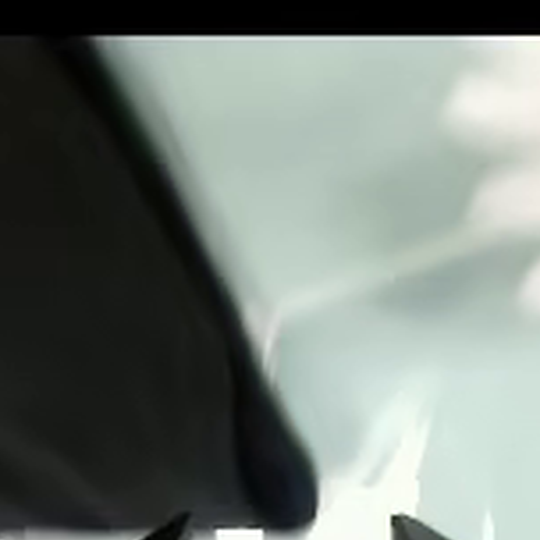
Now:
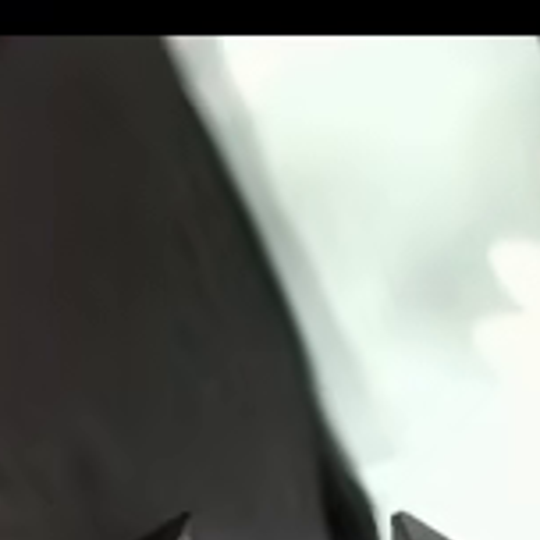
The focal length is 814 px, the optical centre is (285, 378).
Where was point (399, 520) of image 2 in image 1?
on the gripper
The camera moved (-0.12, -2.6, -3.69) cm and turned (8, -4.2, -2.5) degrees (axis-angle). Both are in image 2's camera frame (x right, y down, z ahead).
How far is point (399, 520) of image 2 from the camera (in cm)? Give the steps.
In image 1: it moves with the camera, so can't triangulate
Estimated depth ≈ 18.9 cm
